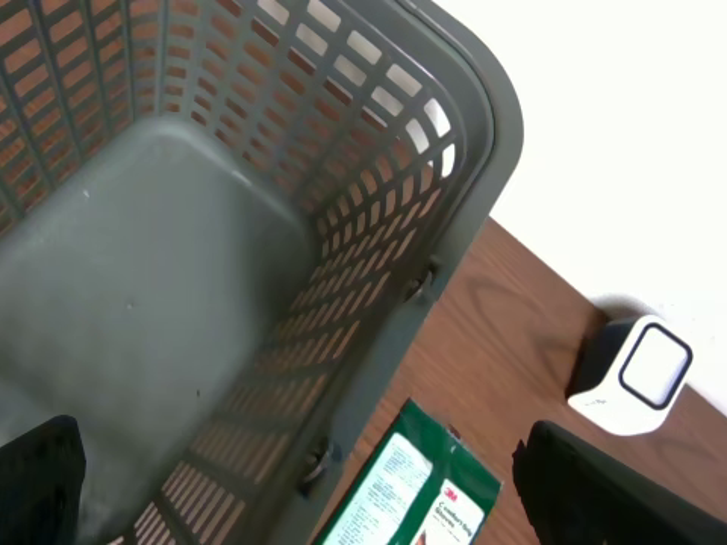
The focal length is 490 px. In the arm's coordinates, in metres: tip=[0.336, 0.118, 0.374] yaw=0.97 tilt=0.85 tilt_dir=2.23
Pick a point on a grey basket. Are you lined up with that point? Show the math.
Grey basket: at (455, 227)
Where the gripper would land if lowered vertically: (163, 445)
Gap right in the image ~ 0.113 m
Gap up in the image ~ 0.106 m
Image right, in the arm's axes = (cos(yaw), sin(yaw)) = (cos(0.97), sin(0.97)) = (0.565, 0.825)
Image up, in the arm's axes = (-sin(yaw), cos(yaw)) = (-0.825, 0.565)
Move = gap right * image right + gap up * image up = 0.113 * (0.565, 0.825) + 0.106 * (-0.825, 0.565) = (-0.024, 0.153) m
Goal = tip + move = (0.336, 0.118) + (-0.024, 0.153) = (0.312, 0.271) m
Distance to move = sqrt((-0.024)**2 + 0.153**2) = 0.155 m
Lined up (within 0.02 m)? 0.155 >= 0.02, so no
